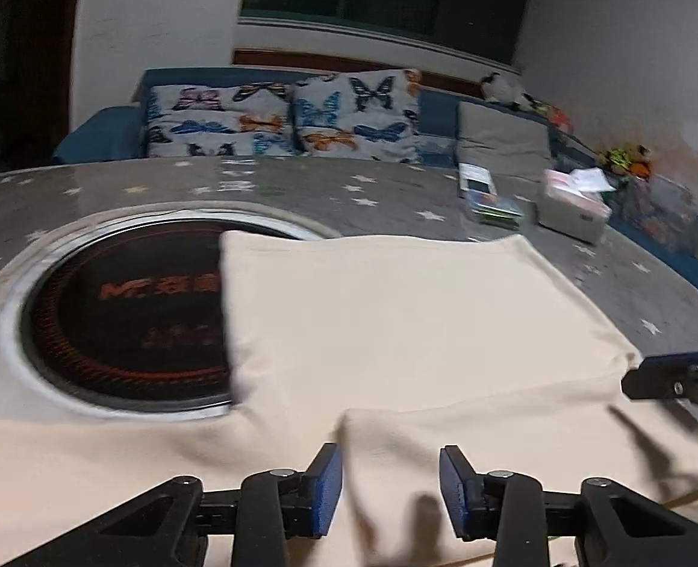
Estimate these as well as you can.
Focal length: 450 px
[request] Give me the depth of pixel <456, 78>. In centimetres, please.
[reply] Roughly 254.4 centimetres.
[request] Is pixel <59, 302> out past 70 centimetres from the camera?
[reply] No
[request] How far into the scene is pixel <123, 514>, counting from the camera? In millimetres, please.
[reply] Maybe 72 millimetres.
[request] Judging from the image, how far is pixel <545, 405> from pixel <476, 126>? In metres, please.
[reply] I get 2.276 metres.
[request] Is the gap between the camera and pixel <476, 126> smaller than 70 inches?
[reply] No
